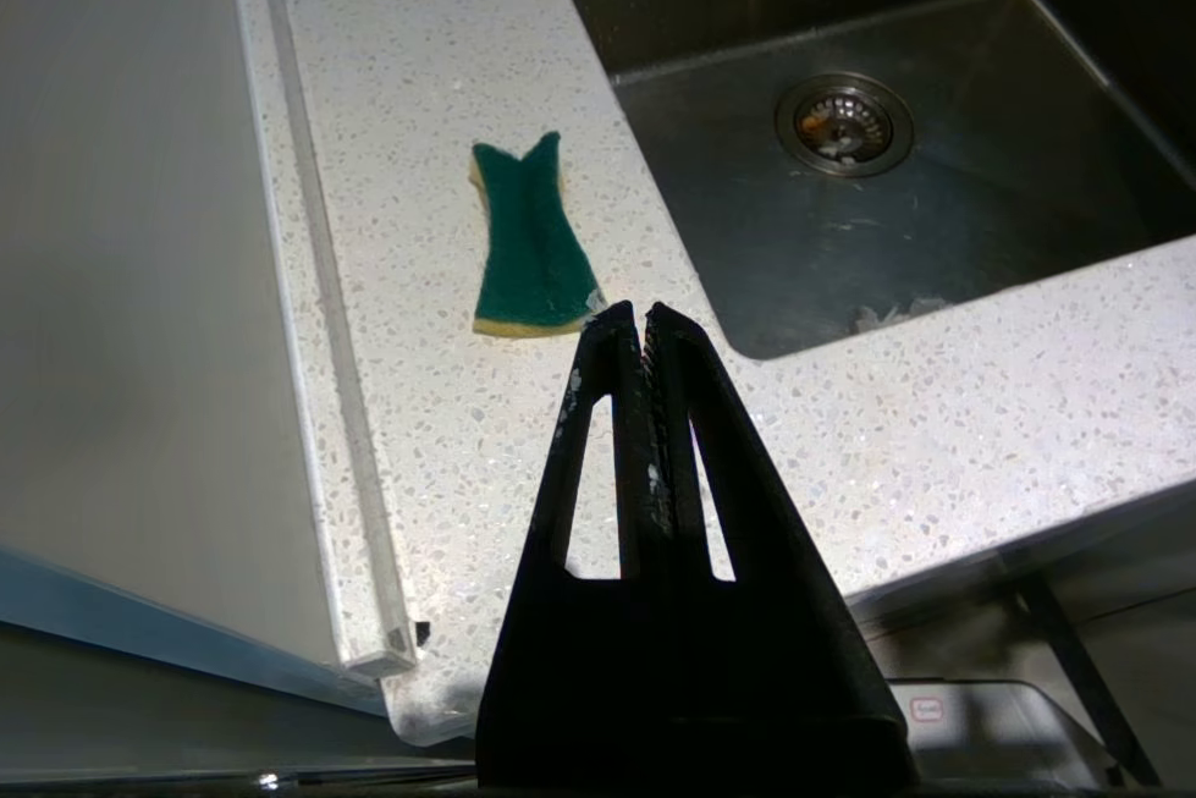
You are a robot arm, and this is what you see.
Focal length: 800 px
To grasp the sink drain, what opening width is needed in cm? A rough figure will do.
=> 12
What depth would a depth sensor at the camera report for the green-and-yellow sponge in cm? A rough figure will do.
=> 33
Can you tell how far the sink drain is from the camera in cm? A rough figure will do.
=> 70
